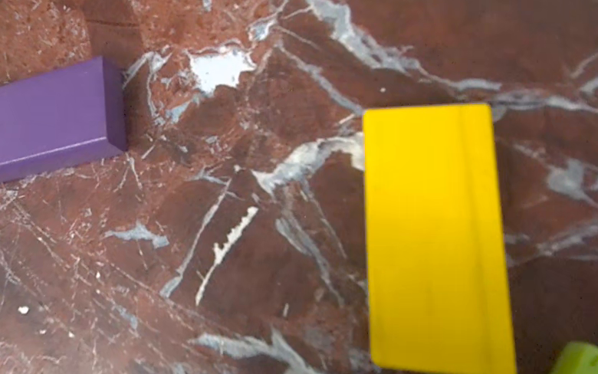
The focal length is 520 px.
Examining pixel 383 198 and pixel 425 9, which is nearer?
pixel 383 198

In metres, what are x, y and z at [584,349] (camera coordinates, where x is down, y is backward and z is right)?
(0.031, -0.131, 0.056)

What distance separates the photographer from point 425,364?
0.433 feet

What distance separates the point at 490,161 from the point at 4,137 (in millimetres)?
142

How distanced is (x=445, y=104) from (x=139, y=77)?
9.4 centimetres

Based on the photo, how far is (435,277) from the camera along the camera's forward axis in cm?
13.5

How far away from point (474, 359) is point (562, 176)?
0.164ft

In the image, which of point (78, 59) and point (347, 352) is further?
point (78, 59)

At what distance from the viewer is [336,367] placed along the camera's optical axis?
14.7 cm

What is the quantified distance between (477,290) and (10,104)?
14.5cm

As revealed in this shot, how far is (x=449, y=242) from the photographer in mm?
136

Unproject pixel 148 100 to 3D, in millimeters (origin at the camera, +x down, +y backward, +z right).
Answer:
(-28, -168, -51)

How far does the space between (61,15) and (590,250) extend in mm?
175

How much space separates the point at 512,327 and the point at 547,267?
16 mm

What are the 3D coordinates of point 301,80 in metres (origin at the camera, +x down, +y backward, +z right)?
(-0.031, -0.163, -0.001)

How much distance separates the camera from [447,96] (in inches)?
6.20

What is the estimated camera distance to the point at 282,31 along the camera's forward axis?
0.17 metres

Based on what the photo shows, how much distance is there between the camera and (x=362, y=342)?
0.15m

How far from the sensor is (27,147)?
0.15 meters

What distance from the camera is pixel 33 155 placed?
153mm
